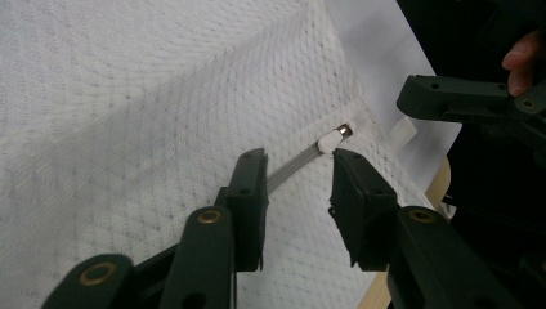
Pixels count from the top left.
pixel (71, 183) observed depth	106 mm.
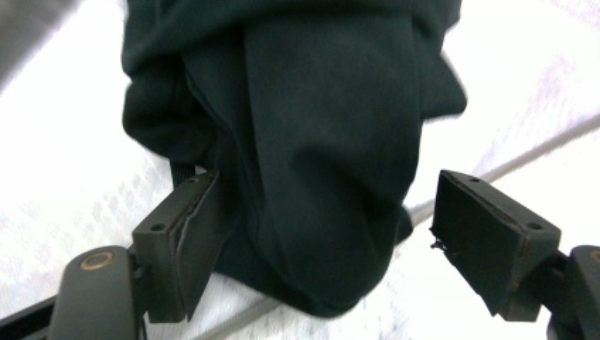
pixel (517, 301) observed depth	67 mm.
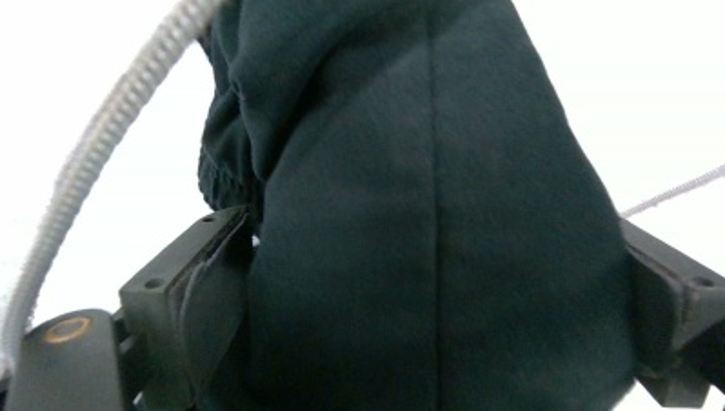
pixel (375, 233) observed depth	63 mm.
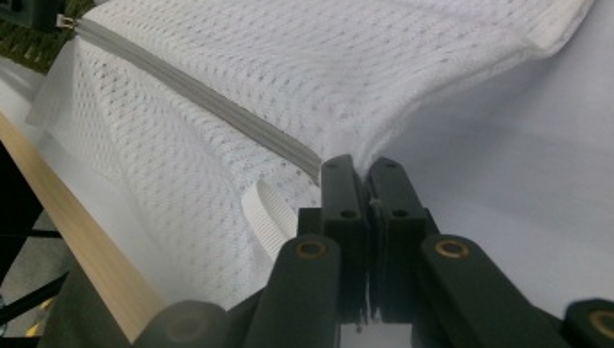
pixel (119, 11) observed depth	247 mm.
